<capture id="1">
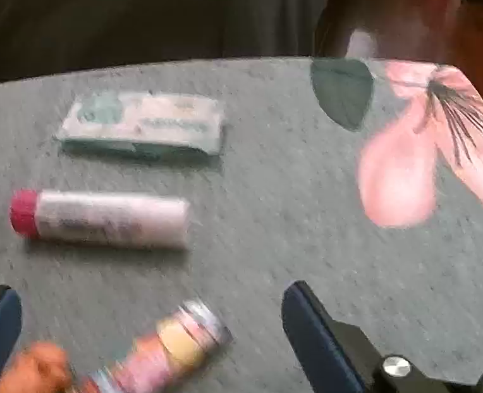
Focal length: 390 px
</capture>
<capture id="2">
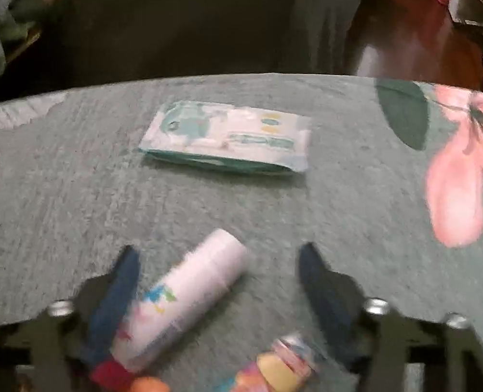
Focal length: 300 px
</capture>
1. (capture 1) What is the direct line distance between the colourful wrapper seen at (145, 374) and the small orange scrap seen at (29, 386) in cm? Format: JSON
{"estimate_cm": 4.4}
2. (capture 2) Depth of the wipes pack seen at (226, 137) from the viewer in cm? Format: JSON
{"estimate_cm": 16.1}
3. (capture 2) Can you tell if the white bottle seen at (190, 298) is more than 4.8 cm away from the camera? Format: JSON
{"estimate": true}
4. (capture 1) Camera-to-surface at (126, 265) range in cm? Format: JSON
{"estimate_cm": 17.1}
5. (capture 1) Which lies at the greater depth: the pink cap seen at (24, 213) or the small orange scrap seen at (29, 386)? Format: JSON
{"estimate": "pink cap"}
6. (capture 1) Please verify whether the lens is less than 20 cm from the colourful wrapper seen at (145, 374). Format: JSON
{"estimate": true}
